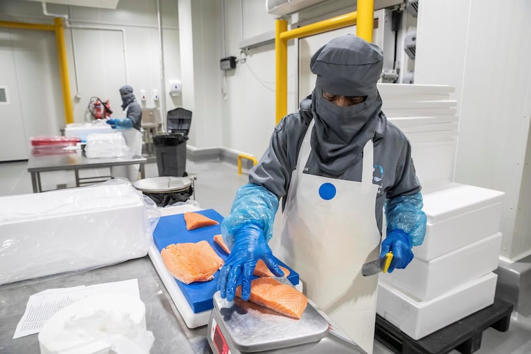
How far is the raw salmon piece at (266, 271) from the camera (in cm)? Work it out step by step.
Edges: (255, 266), (288, 276)
Actual size ≈ 10.8 cm
Size in pixels = √((288 - 255)² + (276 - 266)²) = 34 px
Focal length ≈ 350 px
Distance from the camera = focal length · actual size / size in pixels = 350 · 10.8 / 34 = 111.2 cm
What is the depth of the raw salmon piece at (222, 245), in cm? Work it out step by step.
Edges: (216, 234), (227, 253)
Actual size ≈ 8.6 cm
Size in pixels = √((227 - 216)² + (253 - 234)²) = 22 px
Distance from the camera = focal length · actual size / size in pixels = 350 · 8.6 / 22 = 136.8 cm
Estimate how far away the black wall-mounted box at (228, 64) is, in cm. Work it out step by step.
Edges: (219, 63), (236, 63)
Actual size ≈ 31.7 cm
Size in pixels = 236 - 219 = 17 px
Distance from the camera = focal length · actual size / size in pixels = 350 · 31.7 / 17 = 652.6 cm
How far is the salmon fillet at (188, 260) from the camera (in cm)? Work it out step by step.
Edges: (162, 261), (224, 262)
Actual size ≈ 21.1 cm
Size in pixels = √((224 - 162)² + (262 - 261)²) = 62 px
Distance from the camera = focal length · actual size / size in pixels = 350 · 21.1 / 62 = 119.1 cm
